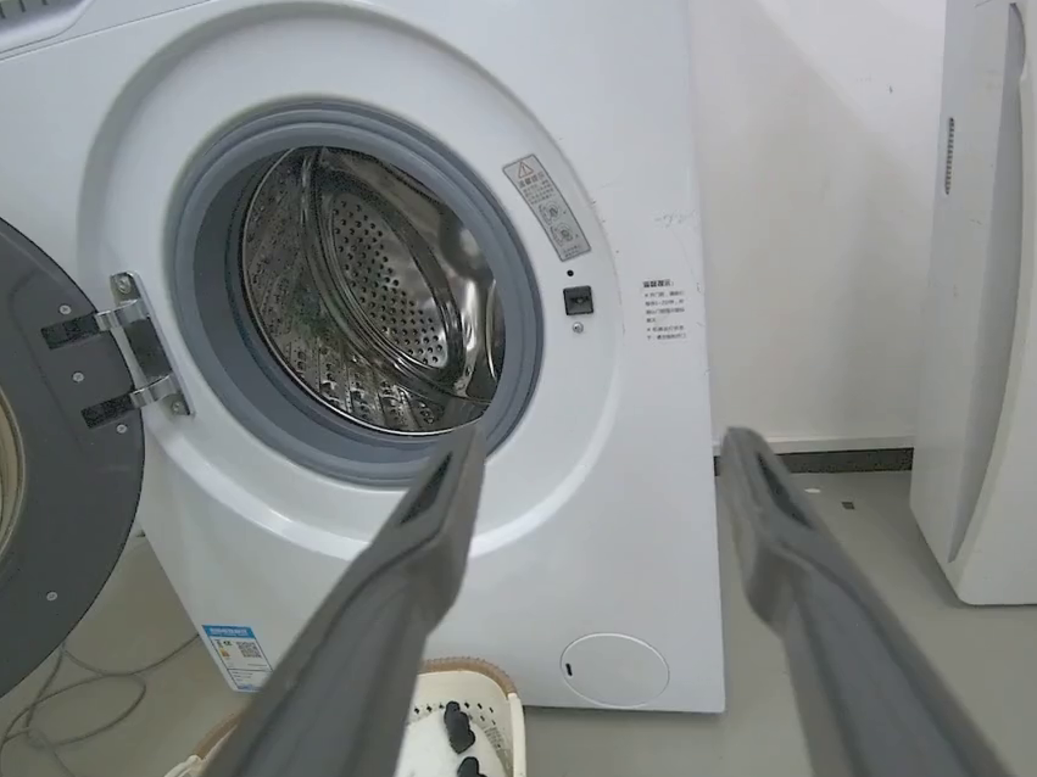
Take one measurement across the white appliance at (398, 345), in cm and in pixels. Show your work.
True span ≈ 54.2 cm
Endpoints: (34, 345), (703, 345)
Span in the image = 703 - 34 = 669 px
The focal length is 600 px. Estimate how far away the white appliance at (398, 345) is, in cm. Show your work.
Depth = focal length · true span / span in the image = 600 · 54.2 / 669 = 48.6 cm
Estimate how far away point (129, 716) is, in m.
0.777
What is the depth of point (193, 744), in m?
0.724
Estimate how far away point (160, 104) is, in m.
0.463
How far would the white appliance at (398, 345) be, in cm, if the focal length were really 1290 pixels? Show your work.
Depth = focal length · true span / span in the image = 1290 · 54.2 / 669 = 104.5 cm
